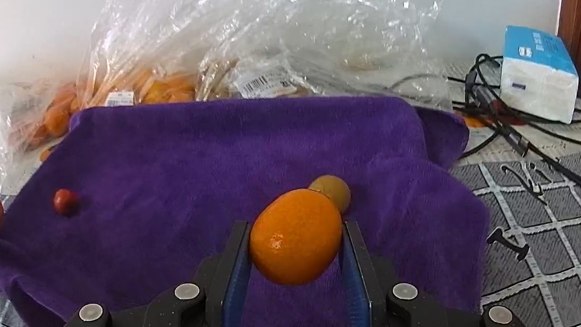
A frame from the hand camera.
greater camera distance (the purple towel, the smaller orange at column 296, row 237): The purple towel
sensor-to-small red fruit at column 67, row 202 distance: 0.223 meters
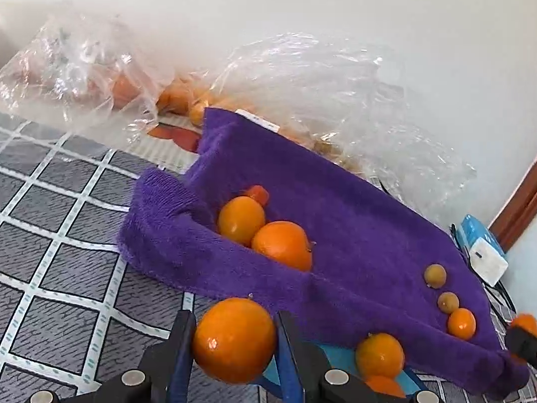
greater camera distance (the orange at column 234, row 342, the purple towel): The purple towel
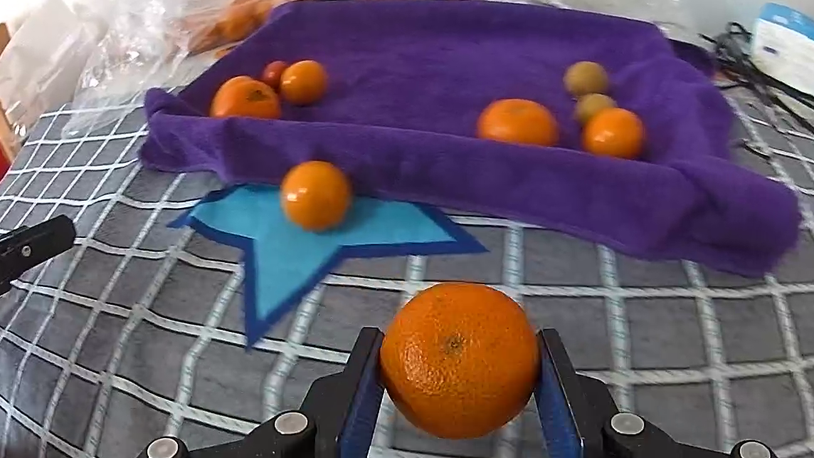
greater camera distance (the purple towel, the orange at column 460, row 362): The purple towel
